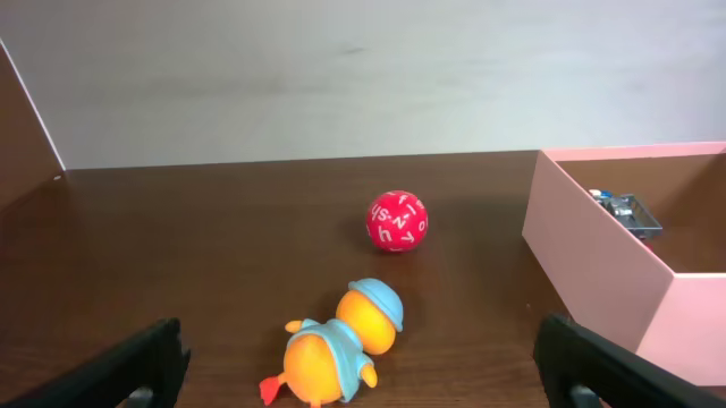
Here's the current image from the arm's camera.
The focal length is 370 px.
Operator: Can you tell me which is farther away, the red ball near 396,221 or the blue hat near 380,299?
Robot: the red ball
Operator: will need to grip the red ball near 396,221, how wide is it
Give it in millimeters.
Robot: 63 mm
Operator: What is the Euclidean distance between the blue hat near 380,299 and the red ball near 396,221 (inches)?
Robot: 4.2 in
